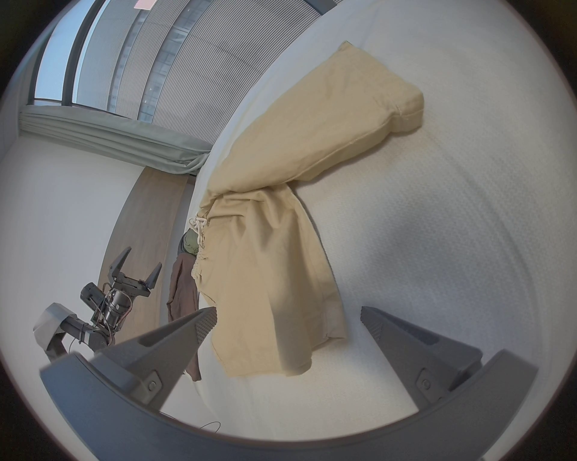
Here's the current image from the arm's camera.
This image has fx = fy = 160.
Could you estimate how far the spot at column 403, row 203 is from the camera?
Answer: 75 mm
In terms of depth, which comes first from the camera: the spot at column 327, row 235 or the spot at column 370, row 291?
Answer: the spot at column 370, row 291
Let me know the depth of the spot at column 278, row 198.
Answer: 155 mm
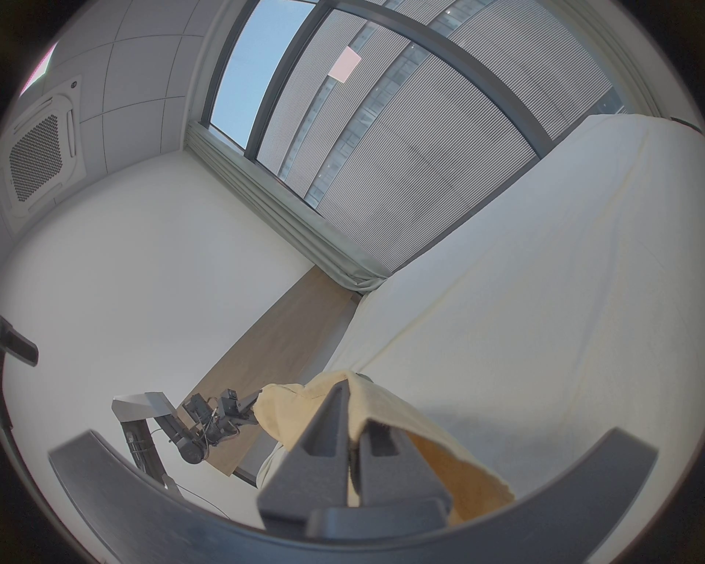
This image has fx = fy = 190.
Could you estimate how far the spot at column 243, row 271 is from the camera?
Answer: 1201 mm
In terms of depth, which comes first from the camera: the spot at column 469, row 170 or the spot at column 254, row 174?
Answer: the spot at column 469, row 170
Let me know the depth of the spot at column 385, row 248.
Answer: 1402 mm
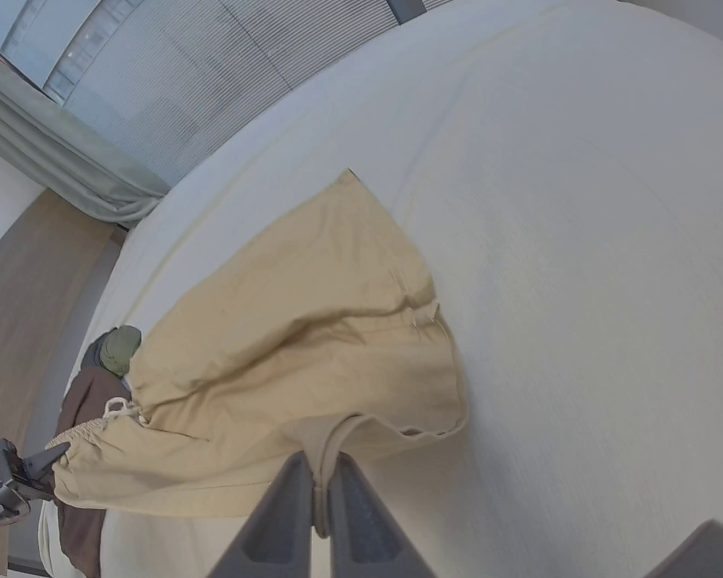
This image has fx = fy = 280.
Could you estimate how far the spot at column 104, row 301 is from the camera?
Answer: 730 mm
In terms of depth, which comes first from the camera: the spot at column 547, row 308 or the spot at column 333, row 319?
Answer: the spot at column 547, row 308
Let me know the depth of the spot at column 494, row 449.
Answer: 151 mm
